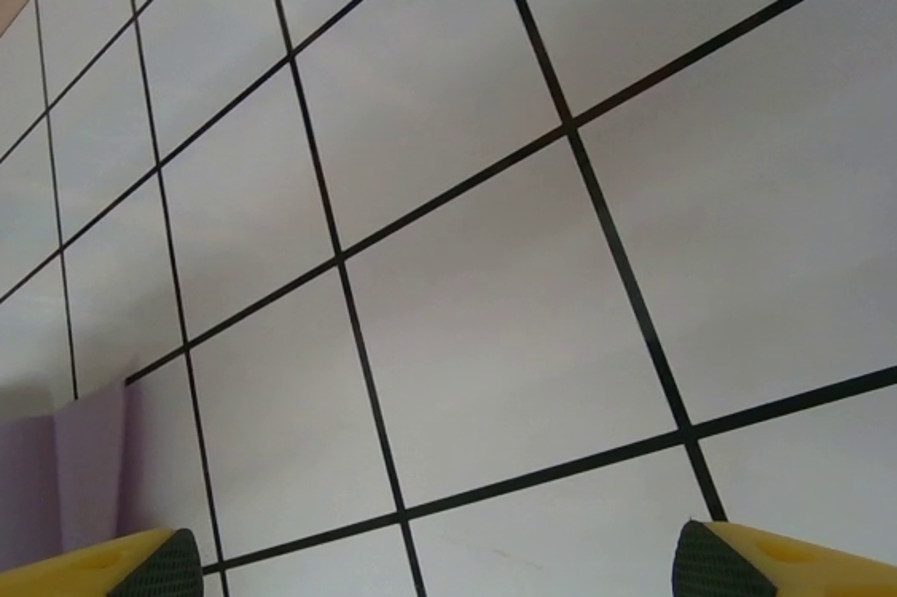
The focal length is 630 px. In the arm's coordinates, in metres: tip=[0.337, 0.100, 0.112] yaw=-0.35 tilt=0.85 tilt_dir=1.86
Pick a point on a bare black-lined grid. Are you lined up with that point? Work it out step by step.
Bare black-lined grid: pixel (690, 432)
Where the gripper would land if lowered vertically: (640, 500)
Offset right in the image: about 0.016 m
Offset up in the image: about 0.018 m
Image right, in the arm's axes = (cos(yaw), sin(yaw)) = (cos(-0.35), sin(-0.35)) = (0.939, -0.343)
Image up, in the arm's axes = (-sin(yaw), cos(yaw)) = (0.343, 0.939)
Move = offset right * image right + offset up * image up = 0.016 * (0.939, -0.343) + 0.018 * (0.343, 0.939) = (0.021, 0.011) m
Goal = tip + move = (0.337, 0.100) + (0.021, 0.011) = (0.358, 0.111) m
Length of the move = sqrt(0.021^2 + 0.011^2) = 0.024 m
Lined up (within 0.02 m)? 0.024 >= 0.02, so no
